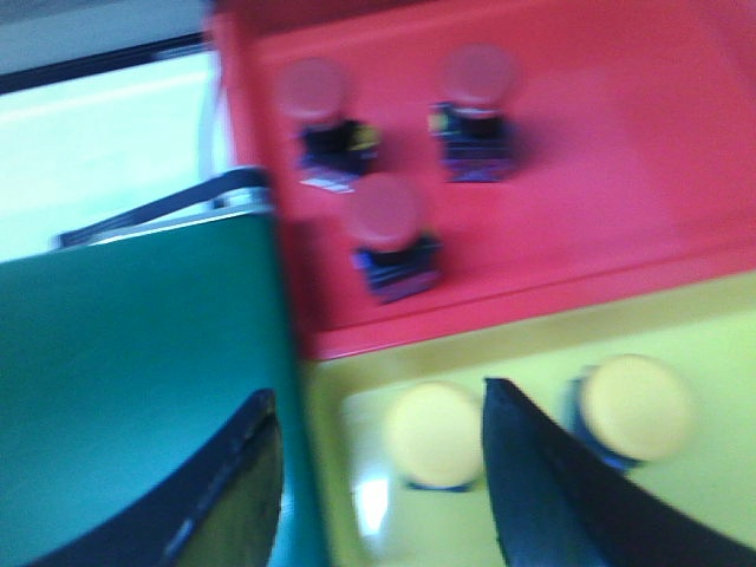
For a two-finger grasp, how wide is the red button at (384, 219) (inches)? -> I'd estimate 1.3 in.
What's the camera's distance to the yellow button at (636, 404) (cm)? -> Its depth is about 21.5 cm.
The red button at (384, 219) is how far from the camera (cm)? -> 24.8 cm.
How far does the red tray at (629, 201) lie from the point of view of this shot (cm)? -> I'd say 32.8 cm.
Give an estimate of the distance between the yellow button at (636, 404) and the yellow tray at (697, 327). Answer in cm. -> It's about 11.2 cm.
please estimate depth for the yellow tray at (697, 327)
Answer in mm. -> I'd estimate 300 mm.
